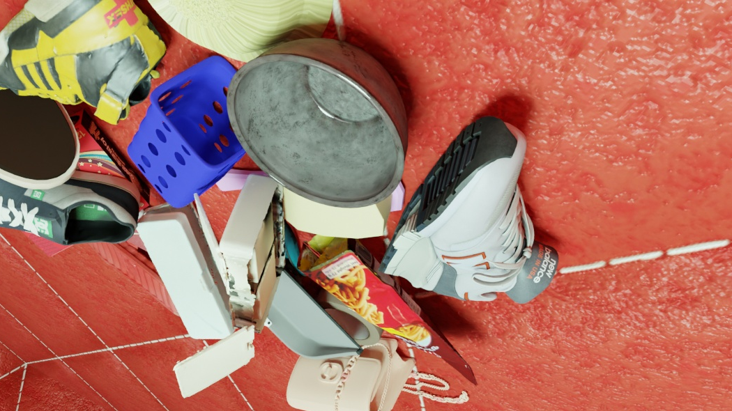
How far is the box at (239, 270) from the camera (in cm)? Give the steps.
Edges: (269, 176), (188, 397)
Actual size ~ 21.4 cm
Size in the image = sqrt((269 - 188)**2 + (397 - 176)**2) = 235 px
Focal length ~ 640 px
Distance = focal length * actual size / size in the image = 640 * 21.4 / 235 = 58.3 cm
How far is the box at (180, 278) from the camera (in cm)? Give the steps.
Edges: (160, 205), (214, 340)
Actual size ~ 18.7 cm
Size in the image = sqrt((214 - 160)**2 + (340 - 205)**2) = 145 px
Distance = focal length * actual size / size in the image = 640 * 18.7 / 145 = 82.5 cm
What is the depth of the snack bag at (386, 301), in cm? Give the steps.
Edges: (300, 251), (476, 380)
Actual size ~ 23.5 cm
Size in the image = sqrt((476 - 300)**2 + (380 - 251)**2) = 218 px
Distance = focal length * actual size / size in the image = 640 * 23.5 / 218 = 69.0 cm
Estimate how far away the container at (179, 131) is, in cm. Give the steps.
Edges: (128, 155), (236, 71)
Actual size ~ 12.5 cm
Size in the image = sqrt((236 - 128)**2 + (155 - 71)**2) = 137 px
Distance = focal length * actual size / size in the image = 640 * 12.5 / 137 = 58.4 cm
